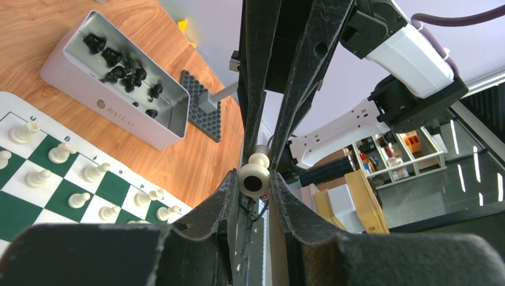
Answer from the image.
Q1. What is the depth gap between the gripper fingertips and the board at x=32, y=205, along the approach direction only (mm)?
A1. It's 28 millimetres.

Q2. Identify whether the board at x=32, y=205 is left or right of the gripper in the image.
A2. Going by the photo, left.

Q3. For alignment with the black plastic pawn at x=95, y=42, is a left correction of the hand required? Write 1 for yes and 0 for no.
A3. 1

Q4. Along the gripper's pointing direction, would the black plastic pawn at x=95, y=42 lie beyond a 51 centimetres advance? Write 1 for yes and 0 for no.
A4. 0

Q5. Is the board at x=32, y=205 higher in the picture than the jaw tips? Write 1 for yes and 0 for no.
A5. 0.

